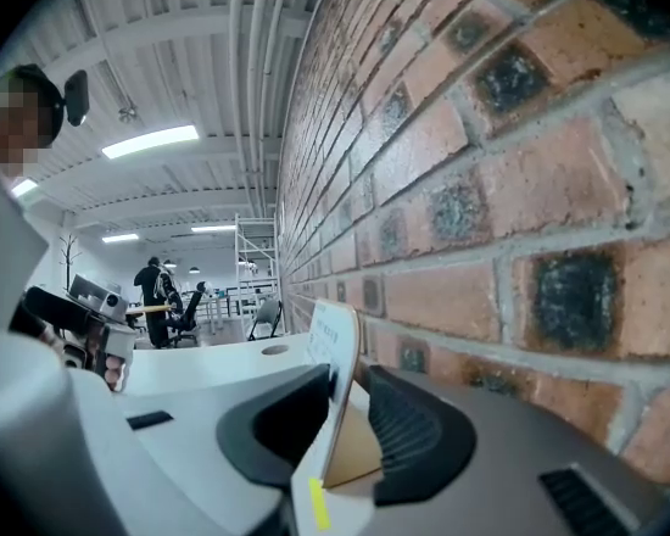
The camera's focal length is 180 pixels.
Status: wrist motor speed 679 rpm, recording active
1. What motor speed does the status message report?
The status message reports a wrist motor speed of 679 rpm.
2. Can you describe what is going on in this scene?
A dark two-jawed gripper is around a thin upright card-like object on a white table, right beside a brick wall. Behind it is a bright, open workspace with chairs, metal scaffolding and a person in dark clothing. Another person is partly visible at the left edge, with the face blurred out.
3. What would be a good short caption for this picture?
A gripper at work on a white table in a bright industrial-style room.
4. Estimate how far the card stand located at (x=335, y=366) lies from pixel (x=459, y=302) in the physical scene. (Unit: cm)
Approx. 9.3 centimeters
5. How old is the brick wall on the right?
The photo can't tell me how old the wall is.
